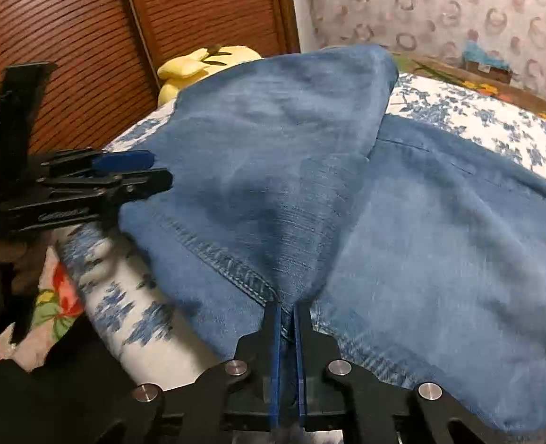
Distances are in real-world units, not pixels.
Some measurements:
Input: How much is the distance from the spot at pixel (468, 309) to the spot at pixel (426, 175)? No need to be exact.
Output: 108 millimetres
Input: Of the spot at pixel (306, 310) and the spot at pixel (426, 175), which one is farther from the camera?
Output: the spot at pixel (426, 175)
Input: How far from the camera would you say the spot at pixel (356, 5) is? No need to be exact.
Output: 1630 millimetres
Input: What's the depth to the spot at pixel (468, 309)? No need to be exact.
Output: 128 millimetres
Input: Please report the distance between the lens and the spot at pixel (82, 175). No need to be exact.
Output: 214 millimetres
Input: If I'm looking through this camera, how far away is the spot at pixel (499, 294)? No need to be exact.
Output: 127 millimetres
